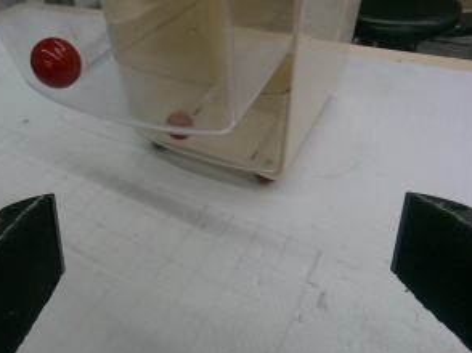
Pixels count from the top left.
What width must the gripper clear to close on the smaller red ball located at (55, 58)?
0.017m.
